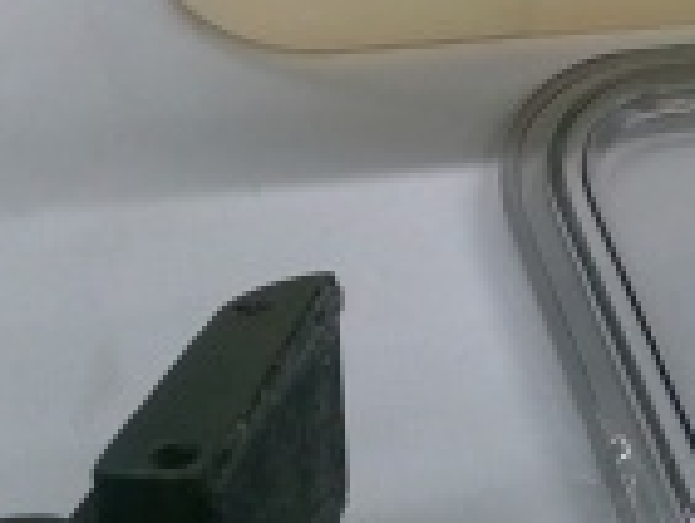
Q1. How far away from the viewer does the spot at (574,318) sit?
a. 25 centimetres b. 5 centimetres c. 9 centimetres d. 15 centimetres
A1. d.

Q2. Let me check the distance from the spot at (46,61) to the spot at (490,17).
a. 13 centimetres b. 7 centimetres
A2. b.

Q3. How far back from the lens is the spot at (46,61)?
a. 78 centimetres b. 37 centimetres c. 17 centimetres d. 166 centimetres
A3. c.

Q4. does the spot at (564,27) exceed 30 centimetres in distance from the camera
a. No b. Yes
A4. a.

Q5. The spot at (628,471) — depth?
a. 76 centimetres b. 14 centimetres c. 43 centimetres d. 24 centimetres
A5. b.

Q6. If I'm looking through this camera, how far away is the spot at (135,515)?
a. 7 centimetres b. 4 centimetres c. 12 centimetres d. 2 centimetres
A6. a.

